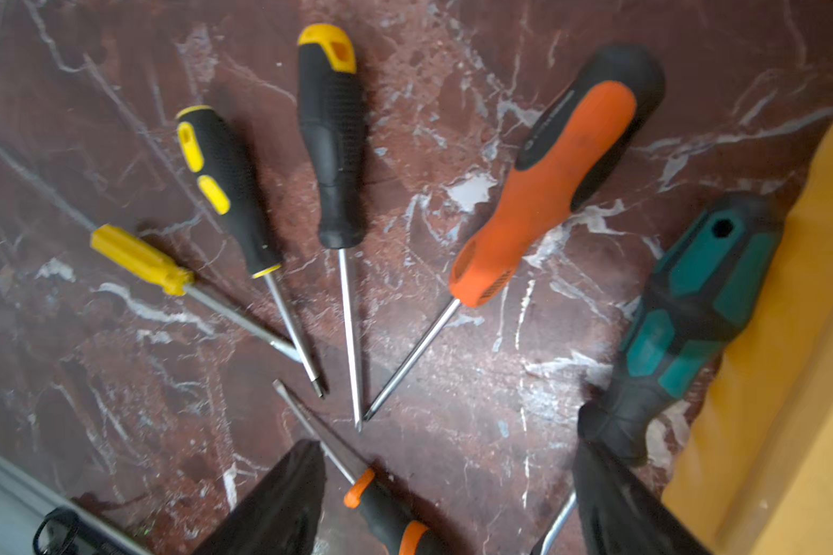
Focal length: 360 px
A gripper heading camera-right to come level with the teal-handled screwdriver at (690, 315) halts here. Which error is this, overshot or stopped short?

Stopped short

If you sort the teal-handled screwdriver at (690, 315) and the orange-handled screwdriver at (550, 175) by x ascending, which is at index 0, the orange-handled screwdriver at (550, 175) or the teal-handled screwdriver at (690, 315)?

The orange-handled screwdriver

Suppose the gripper picks items starting from the bottom of the frame and working up. Which of the orange-handled screwdriver at (550, 175) or the teal-handled screwdriver at (690, 315) does it pick first?

The teal-handled screwdriver

